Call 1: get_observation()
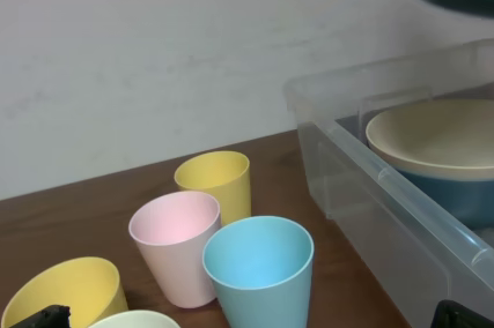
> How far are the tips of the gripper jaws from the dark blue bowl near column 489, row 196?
about 0.308 metres
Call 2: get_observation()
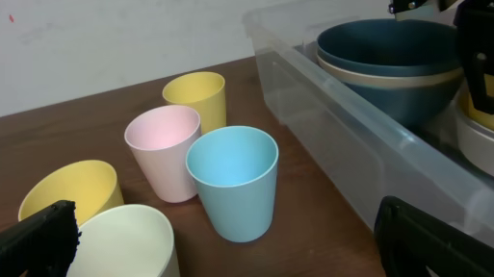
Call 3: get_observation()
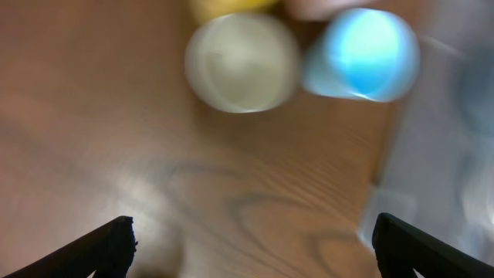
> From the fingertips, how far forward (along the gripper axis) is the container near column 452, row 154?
about 0.235 metres
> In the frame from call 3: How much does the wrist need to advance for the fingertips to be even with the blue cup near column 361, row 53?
about 0.161 metres
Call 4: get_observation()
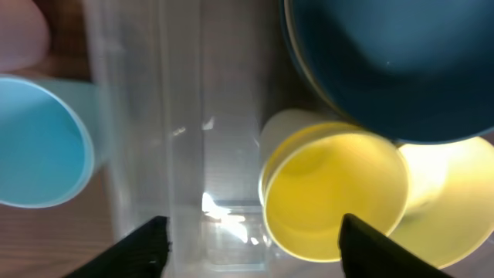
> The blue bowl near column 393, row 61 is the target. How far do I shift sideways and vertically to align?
right: 0.113 metres / up: 0.041 metres
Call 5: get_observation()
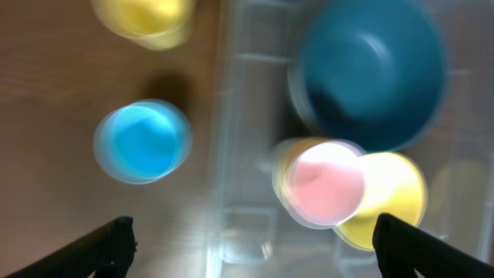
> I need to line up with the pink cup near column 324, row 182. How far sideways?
right: 0.068 metres
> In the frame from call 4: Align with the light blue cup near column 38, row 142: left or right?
left
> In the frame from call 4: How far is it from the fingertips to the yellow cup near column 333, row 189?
about 0.113 metres
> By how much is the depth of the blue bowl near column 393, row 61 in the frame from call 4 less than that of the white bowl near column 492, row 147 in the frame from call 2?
0.061 metres
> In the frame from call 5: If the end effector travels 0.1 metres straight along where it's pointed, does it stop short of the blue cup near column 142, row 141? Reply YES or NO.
YES
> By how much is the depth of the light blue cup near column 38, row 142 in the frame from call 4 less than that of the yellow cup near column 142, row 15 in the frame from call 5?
0.080 metres
